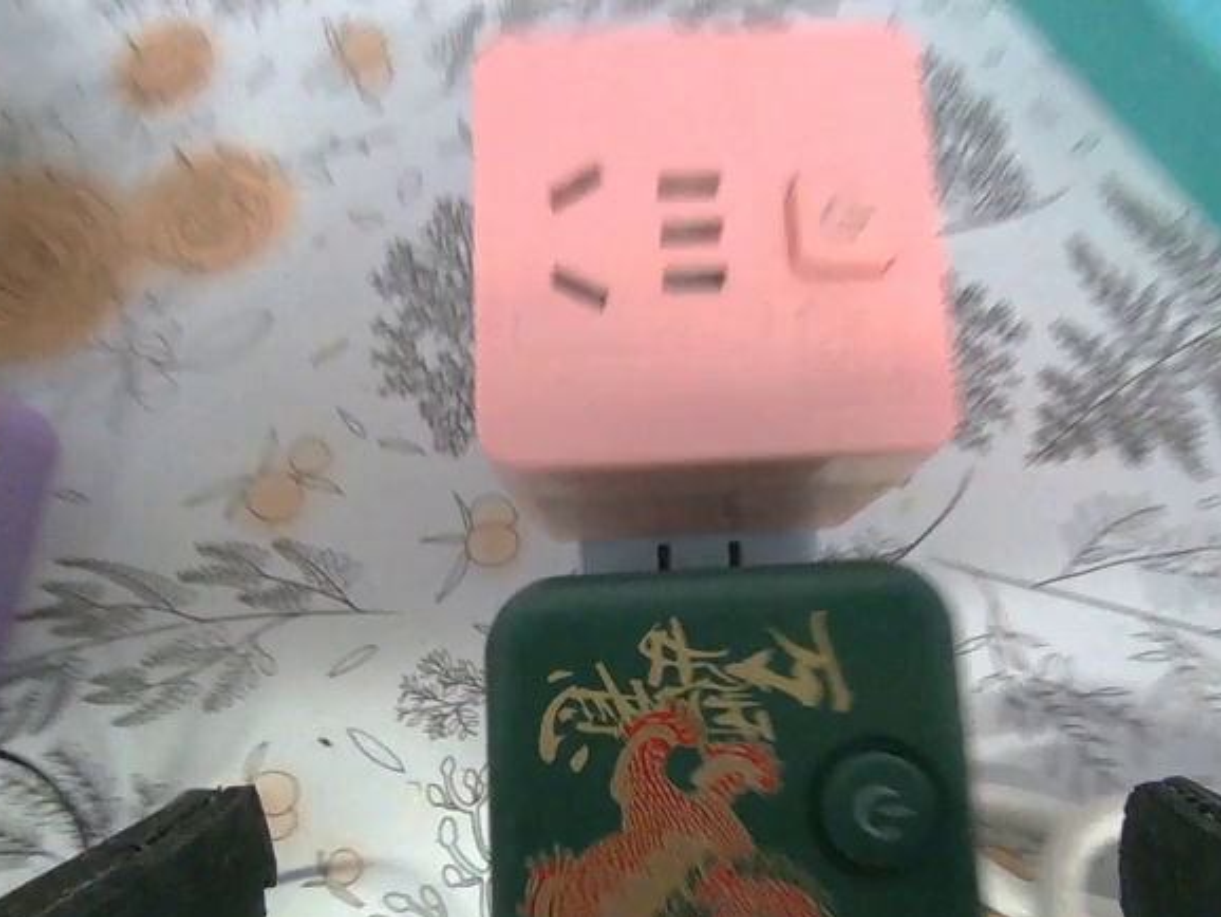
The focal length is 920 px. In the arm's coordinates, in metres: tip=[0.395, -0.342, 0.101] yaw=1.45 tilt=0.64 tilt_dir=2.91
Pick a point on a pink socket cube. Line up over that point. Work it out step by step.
Pink socket cube: at (702, 233)
Spot straight below the gripper: (684, 825)
Offset right in the picture: about 0.002 m
Offset up in the picture: about 0.071 m
Picture right, in the arm's axes = (cos(yaw), sin(yaw)) = (cos(1.45), sin(1.45)) = (0.121, 0.993)
Picture up, in the arm's axes = (-sin(yaw), cos(yaw)) = (-0.993, 0.121)
Move = offset right * picture right + offset up * picture up = 0.002 * (0.121, 0.993) + 0.071 * (-0.993, 0.121) = (-0.070, 0.011) m
New position = tip + move = (0.395, -0.342) + (-0.070, 0.011) = (0.325, -0.331) m
Distance to move = sqrt((-0.070)^2 + 0.011^2) = 0.071 m
Lined up before the move (within 0.02 m)? 0.071 >= 0.02, so no
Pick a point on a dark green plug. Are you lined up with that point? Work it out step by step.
Dark green plug: at (723, 782)
Spot straight below the gripper: (684, 825)
Offset right in the picture: about 0.004 m
Offset up in the picture: about 0.005 m
Picture right, in the arm's axes = (cos(yaw), sin(yaw)) = (cos(1.45), sin(1.45)) = (0.121, 0.993)
Picture up, in the arm's axes = (-sin(yaw), cos(yaw)) = (-0.993, 0.121)
Move = offset right * picture right + offset up * picture up = 0.004 * (0.121, 0.993) + 0.005 * (-0.993, 0.121) = (-0.004, 0.005) m
New position = tip + move = (0.395, -0.342) + (-0.004, 0.005) = (0.391, -0.337) m
Distance to move = sqrt((-0.004)^2 + 0.005^2) = 0.006 m
Lined up (within 0.02 m)? 0.006 < 0.02, so yes
